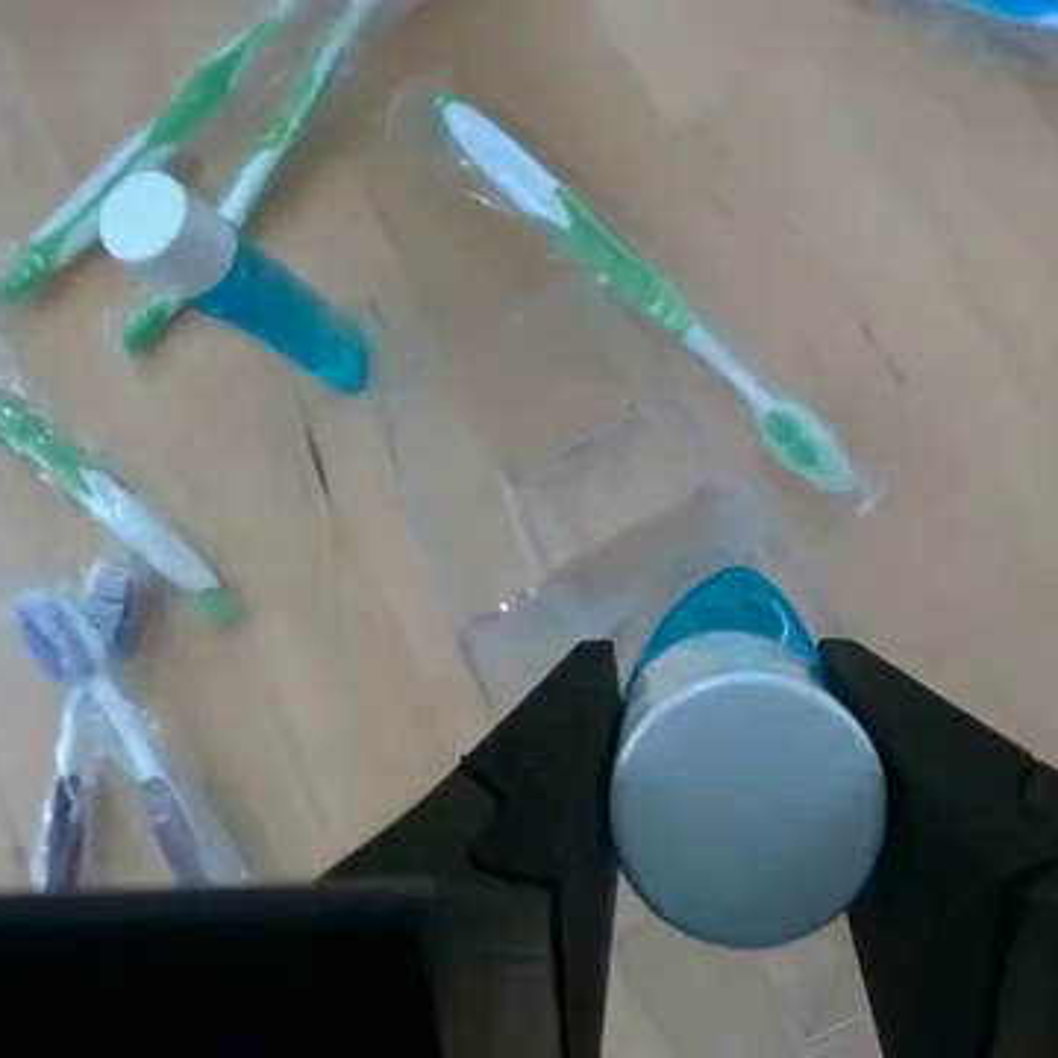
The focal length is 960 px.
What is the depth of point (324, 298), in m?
0.307
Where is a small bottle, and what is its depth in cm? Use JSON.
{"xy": [166, 233], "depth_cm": 21.5}
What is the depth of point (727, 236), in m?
0.284
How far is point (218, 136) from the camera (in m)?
0.325
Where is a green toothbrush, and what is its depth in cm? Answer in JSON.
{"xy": [69, 468], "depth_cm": 30.5}
